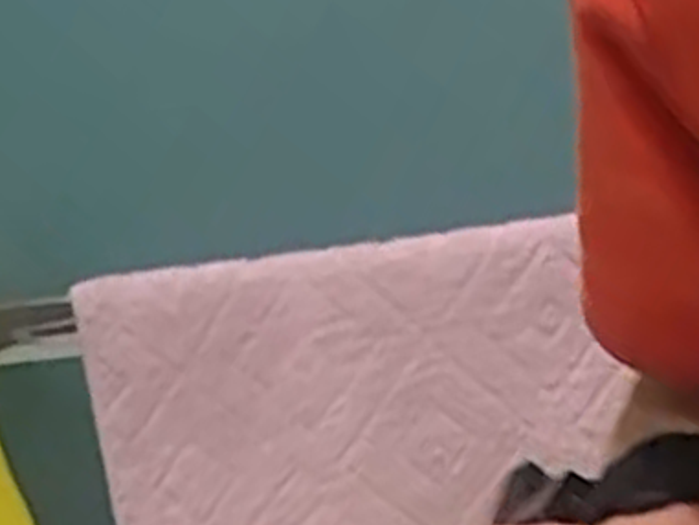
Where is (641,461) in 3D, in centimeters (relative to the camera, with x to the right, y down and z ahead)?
(7.9, 5.4, 36.0)

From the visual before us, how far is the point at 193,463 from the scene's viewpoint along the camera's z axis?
0.661 m

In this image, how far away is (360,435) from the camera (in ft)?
2.165

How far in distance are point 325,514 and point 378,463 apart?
39 millimetres

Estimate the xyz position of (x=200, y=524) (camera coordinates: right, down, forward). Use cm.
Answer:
(-7.6, 13.3, 66.4)

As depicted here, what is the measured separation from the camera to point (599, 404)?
0.694 m

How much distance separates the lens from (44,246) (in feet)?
2.373

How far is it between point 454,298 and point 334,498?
11.8 cm

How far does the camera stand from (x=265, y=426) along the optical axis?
2.167ft

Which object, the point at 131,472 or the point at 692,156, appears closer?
the point at 692,156

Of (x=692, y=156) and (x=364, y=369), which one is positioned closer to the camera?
(x=692, y=156)

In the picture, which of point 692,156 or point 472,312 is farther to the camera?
point 472,312

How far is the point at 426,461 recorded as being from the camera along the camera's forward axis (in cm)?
67.3

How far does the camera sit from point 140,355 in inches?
25.50

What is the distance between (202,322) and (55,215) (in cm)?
13.3

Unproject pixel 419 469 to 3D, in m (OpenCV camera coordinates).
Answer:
(0.036, 0.105, 0.672)

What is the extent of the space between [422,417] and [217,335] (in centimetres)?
11.2

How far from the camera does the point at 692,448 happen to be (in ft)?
1.176

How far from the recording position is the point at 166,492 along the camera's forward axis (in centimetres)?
66.1

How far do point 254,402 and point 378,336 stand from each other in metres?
0.071

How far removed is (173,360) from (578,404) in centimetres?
21.2
